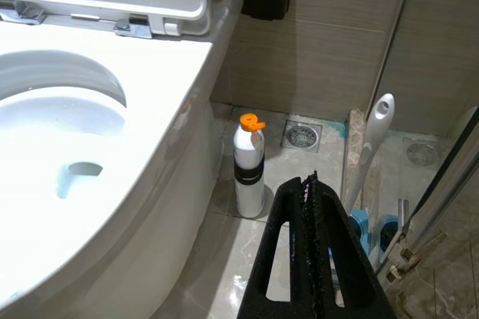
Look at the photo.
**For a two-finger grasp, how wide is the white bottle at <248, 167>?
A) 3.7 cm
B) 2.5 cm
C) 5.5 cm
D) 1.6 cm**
C

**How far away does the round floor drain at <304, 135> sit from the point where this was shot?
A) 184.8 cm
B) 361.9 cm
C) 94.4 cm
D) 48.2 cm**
C

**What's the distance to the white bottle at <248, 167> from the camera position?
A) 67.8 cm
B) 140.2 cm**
A

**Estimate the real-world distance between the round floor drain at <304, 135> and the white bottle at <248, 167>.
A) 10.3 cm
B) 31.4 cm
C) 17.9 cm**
B

